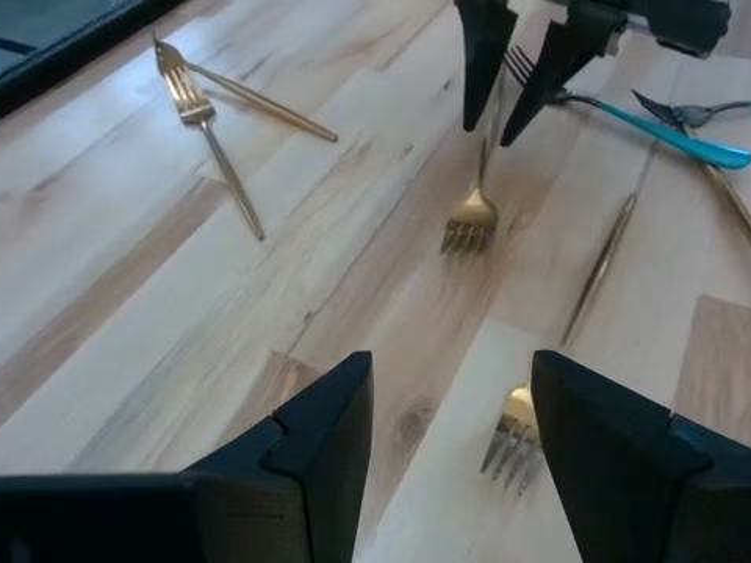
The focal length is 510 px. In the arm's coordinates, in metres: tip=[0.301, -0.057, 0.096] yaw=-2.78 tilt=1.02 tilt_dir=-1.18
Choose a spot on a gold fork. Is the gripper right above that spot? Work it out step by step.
Gold fork: at (470, 229)
Where the gripper would land: (449, 512)
Offset right in the picture ≈ 0.020 m
Offset up in the picture ≈ 0.149 m
Picture right, in the arm's axes = (cos(yaw), sin(yaw)) = (cos(-2.78), sin(-2.78)) = (-0.935, -0.354)
Picture up, in the arm's axes = (-sin(yaw), cos(yaw)) = (0.354, -0.935)
Move = offset right · picture right + offset up · picture up = 0.020 · (-0.935, -0.354) + 0.149 · (0.354, -0.935) = (0.034, -0.146) m
Goal = tip + move = (0.301, -0.057) + (0.034, -0.146) = (0.335, -0.203) m
Distance to move = √(0.034² + (-0.146)²) = 0.150 m
Lined up (within 0.02 m)? 0.150 ≥ 0.02, so no
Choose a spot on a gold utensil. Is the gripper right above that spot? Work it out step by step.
Gold utensil: at (194, 108)
Where the gripper would land: (449, 512)
Offset right in the picture ≈ -0.174 m
Offset up in the picture ≈ 0.287 m
Picture right, in the arm's axes = (cos(yaw), sin(yaw)) = (cos(-2.78), sin(-2.78)) = (-0.935, -0.354)
Picture up, in the arm's axes = (-sin(yaw), cos(yaw)) = (0.354, -0.935)
Move = offset right · picture right + offset up · picture up = -0.174 · (-0.935, -0.354) + 0.287 · (0.354, -0.935) = (0.264, -0.207) m
Goal = tip + move = (0.301, -0.057) + (0.264, -0.207) = (0.565, -0.264) m
Distance to move = √(0.264² + (-0.207)²) = 0.335 m
Lined up (within 0.02 m)? 0.335 ≥ 0.02, so no
